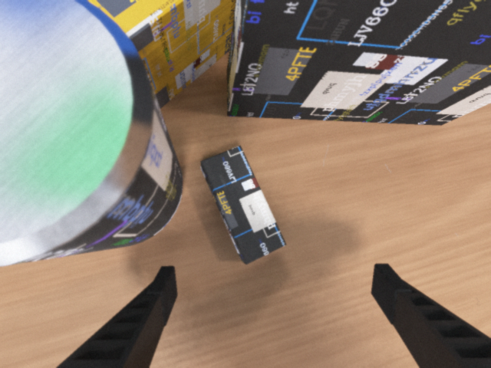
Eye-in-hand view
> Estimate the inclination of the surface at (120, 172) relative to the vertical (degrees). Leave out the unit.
45
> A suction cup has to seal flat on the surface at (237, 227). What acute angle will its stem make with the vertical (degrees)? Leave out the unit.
0
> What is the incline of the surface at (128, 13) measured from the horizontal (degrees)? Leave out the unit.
0
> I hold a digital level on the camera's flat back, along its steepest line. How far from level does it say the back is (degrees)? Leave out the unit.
13
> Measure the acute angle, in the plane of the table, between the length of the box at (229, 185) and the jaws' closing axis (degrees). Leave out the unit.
66
